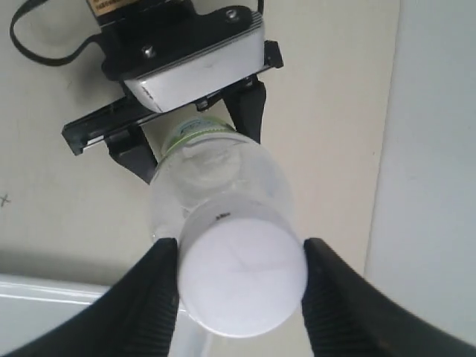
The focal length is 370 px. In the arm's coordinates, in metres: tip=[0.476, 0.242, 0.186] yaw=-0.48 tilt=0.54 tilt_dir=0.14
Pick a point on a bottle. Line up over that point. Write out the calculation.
Bottle: pixel (263, 285)
Going straight down, the gripper lands at: (125, 191)
Gap right in the image ≈ -0.010 m (measured in the arm's xy plane; from this camera angle, the point appears right of the landing spot)
Gap up in the image ≈ 0.007 m (measured in the arm's xy plane; from this camera angle, the point appears below the landing spot)
Image right, in the arm's axes = (cos(yaw), sin(yaw)) = (cos(-0.48), sin(-0.48)) = (0.887, -0.462)
Image up, in the arm's axes = (-sin(yaw), cos(yaw)) = (0.462, 0.887)
Move = gap right * image right + gap up * image up = -0.010 * (0.887, -0.462) + 0.007 * (0.462, 0.887) = (-0.006, 0.011) m
Target = tip + move = (0.476, 0.242) + (-0.006, 0.011) = (0.470, 0.253) m
Length of the move = sqrt((-0.006)^2 + 0.011^2) = 0.013 m
Lined up already (within 0.02 m)? 0.013 < 0.02, so yes
